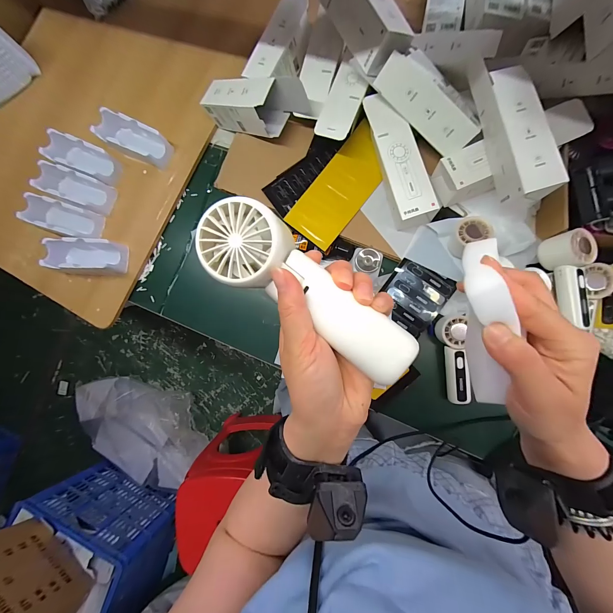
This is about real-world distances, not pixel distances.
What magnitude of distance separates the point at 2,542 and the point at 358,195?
1360 millimetres

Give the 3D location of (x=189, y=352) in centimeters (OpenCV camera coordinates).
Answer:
(-56.1, 22.0, 134.2)

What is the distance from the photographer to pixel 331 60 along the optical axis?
0.537m

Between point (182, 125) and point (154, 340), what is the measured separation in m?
1.043

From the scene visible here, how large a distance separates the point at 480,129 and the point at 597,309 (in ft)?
1.192

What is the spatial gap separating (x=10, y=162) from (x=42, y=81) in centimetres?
22.0

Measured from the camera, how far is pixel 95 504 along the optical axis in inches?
42.64

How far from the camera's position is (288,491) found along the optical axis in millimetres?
221

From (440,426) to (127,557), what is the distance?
1133 millimetres

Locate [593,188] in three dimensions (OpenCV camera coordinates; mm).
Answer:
(471, -193, 460)

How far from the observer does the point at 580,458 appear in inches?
7.35

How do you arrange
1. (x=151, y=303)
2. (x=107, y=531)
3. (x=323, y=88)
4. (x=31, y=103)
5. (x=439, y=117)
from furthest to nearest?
(x=107, y=531) → (x=31, y=103) → (x=151, y=303) → (x=323, y=88) → (x=439, y=117)

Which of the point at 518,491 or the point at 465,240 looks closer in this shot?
the point at 518,491

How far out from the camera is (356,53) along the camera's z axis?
0.481 metres

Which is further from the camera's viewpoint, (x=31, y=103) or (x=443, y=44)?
(x=31, y=103)

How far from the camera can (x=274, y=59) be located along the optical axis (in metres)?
0.540

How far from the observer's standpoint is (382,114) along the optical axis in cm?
49.2

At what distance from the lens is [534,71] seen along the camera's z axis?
1.511ft

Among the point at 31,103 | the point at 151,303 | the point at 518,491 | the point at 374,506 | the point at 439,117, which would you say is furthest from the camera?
the point at 31,103

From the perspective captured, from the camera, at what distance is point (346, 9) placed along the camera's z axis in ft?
1.542

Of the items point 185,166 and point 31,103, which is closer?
point 185,166

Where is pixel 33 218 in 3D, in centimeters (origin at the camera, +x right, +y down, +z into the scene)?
(-61.5, -19.9, 63.0)

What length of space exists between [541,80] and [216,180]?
612mm
